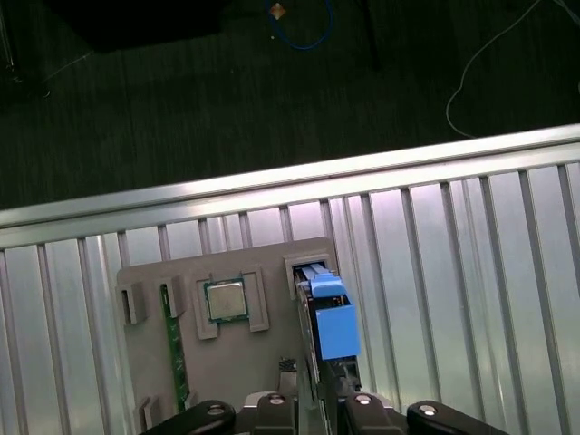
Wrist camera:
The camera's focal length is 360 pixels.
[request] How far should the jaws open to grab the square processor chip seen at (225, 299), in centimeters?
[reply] Looks like 3.6 cm.
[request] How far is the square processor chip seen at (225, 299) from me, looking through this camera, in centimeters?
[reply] Depth: 32.2 cm.
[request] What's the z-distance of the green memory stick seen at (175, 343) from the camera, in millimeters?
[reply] Depth: 315 mm.
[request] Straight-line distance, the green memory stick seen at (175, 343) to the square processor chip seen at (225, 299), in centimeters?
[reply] Around 5.8 cm, point to point.
